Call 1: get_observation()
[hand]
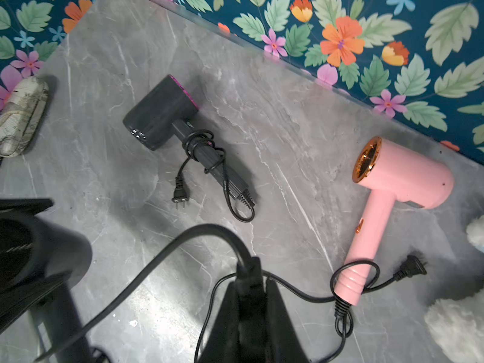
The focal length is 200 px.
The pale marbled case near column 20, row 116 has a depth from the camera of 15.7 in.
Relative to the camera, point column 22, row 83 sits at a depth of 16.4 in.
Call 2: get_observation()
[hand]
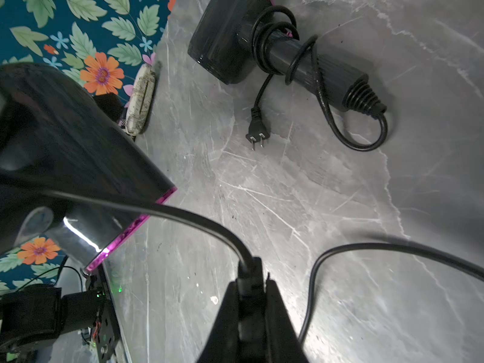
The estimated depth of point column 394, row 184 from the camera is 6.4 in.
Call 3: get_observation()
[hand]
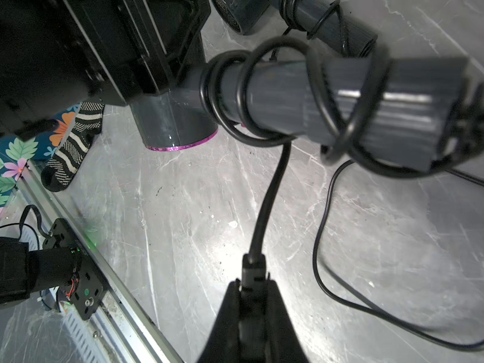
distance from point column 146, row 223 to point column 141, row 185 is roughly 2.6 in
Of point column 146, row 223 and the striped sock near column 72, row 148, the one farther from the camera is the striped sock near column 72, row 148.
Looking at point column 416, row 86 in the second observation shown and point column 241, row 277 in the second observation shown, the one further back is point column 416, row 86 in the second observation shown.
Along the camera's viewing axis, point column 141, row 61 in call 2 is 22.1 in out.
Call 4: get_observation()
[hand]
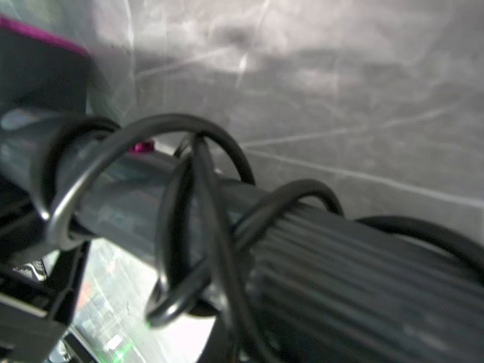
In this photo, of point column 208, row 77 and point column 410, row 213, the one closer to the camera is point column 410, row 213.
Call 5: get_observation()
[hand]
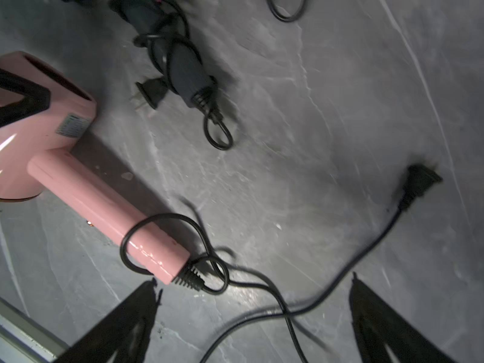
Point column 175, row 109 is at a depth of 9.1 in.
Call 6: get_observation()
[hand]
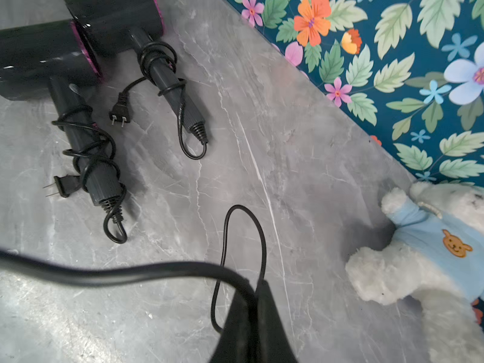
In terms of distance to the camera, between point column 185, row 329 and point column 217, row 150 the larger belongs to point column 217, row 150.
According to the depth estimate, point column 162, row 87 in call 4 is 3.7 in from the camera.
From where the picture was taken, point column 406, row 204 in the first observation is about 13.4 in away.
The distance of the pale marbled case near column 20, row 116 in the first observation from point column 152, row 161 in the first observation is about 10.6 in.
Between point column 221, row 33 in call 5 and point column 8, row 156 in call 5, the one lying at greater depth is point column 221, row 33 in call 5.
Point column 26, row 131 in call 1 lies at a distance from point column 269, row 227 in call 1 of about 19.9 in.
